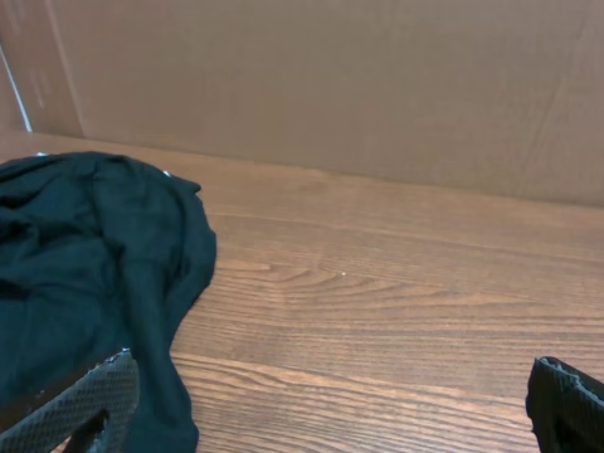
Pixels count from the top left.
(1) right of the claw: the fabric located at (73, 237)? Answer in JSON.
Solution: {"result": false}
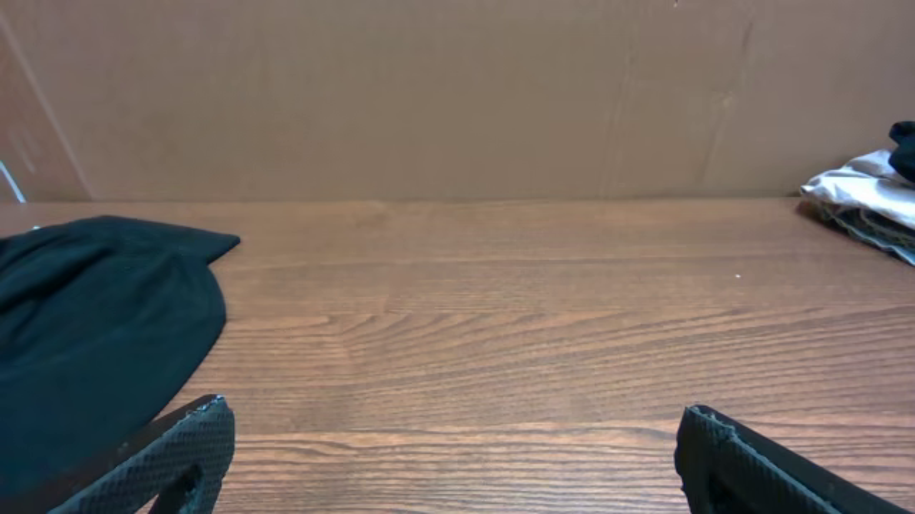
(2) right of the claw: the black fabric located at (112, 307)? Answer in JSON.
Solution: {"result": false}
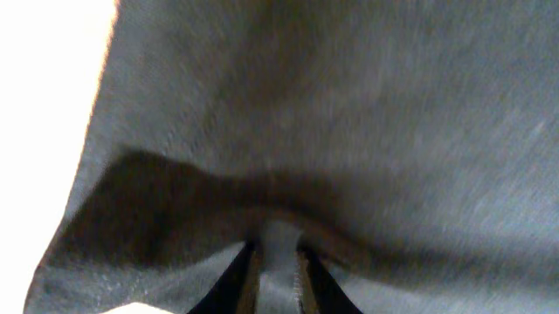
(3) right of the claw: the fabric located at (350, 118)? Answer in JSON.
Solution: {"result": true}
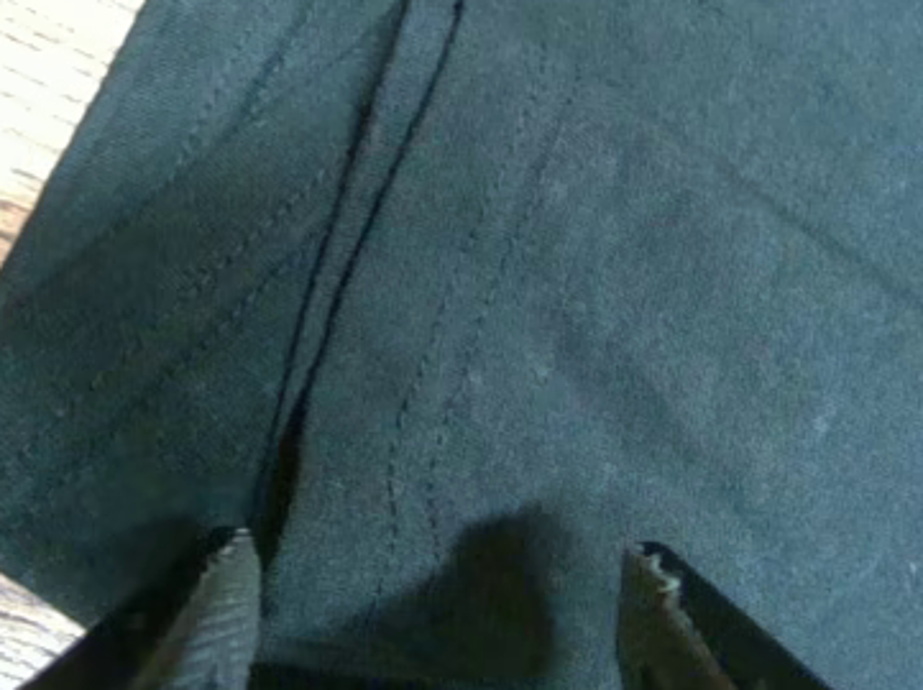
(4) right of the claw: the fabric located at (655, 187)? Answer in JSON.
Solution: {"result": true}
